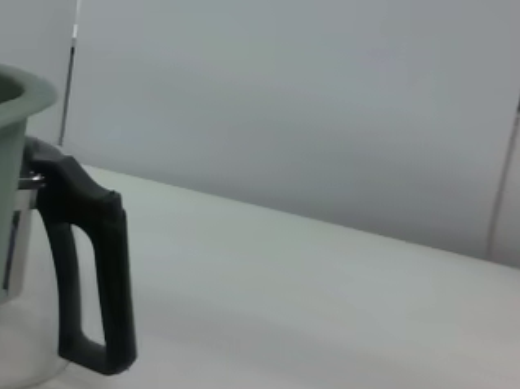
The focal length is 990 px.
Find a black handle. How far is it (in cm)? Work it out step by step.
Pixel: (72, 201)
Endpoints: (70, 157), (108, 375)
Size in pixels = sqrt((108 - 70)^2 + (375 - 157)^2) = 221 px
Real size: about 11.1 cm
Distance = focal length * real size / size in pixels = 990 * 11.1 / 221 = 49.7 cm
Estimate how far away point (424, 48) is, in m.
0.825
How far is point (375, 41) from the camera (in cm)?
83.5
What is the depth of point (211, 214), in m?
0.838
